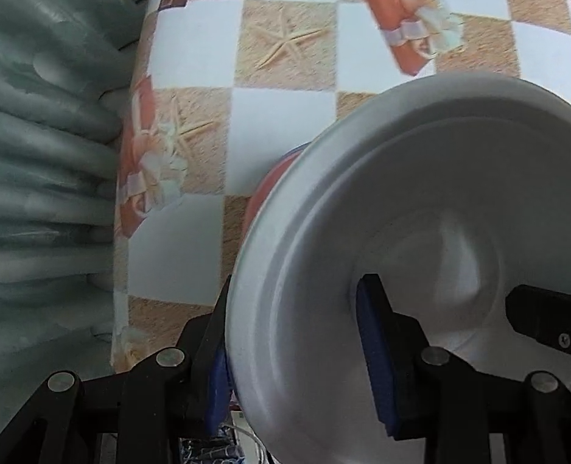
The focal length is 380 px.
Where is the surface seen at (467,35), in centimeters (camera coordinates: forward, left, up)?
(20.4, -12.2, 13.0)

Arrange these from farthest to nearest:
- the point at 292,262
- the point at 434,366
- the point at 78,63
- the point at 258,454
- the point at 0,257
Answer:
the point at 258,454
the point at 78,63
the point at 0,257
the point at 292,262
the point at 434,366

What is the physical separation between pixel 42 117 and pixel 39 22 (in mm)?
175

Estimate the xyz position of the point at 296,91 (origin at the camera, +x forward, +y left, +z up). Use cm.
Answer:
(21.7, -0.6, 8.6)

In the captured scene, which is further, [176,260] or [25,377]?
[25,377]

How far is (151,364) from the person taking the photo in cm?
7.9

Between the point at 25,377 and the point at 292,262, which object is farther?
the point at 25,377

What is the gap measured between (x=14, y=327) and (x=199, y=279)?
49.9 cm

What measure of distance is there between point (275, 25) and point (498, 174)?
176 millimetres

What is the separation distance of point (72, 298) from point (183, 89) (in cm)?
65.8

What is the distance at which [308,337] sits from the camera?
11.6cm

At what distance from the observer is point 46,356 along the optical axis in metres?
0.574

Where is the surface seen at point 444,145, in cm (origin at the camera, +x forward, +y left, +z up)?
(10.2, -4.7, 2.5)

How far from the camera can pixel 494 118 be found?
9.0 centimetres

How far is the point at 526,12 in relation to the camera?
0.646ft

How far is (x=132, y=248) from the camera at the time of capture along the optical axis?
0.226m

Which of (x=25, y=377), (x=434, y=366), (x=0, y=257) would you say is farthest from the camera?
(x=25, y=377)

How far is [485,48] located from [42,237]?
746 mm

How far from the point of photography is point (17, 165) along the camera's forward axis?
524mm

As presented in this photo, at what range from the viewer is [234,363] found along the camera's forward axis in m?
0.089

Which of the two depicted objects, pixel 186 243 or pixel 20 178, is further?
pixel 20 178

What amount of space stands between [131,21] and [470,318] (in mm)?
934

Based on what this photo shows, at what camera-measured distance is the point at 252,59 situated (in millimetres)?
218
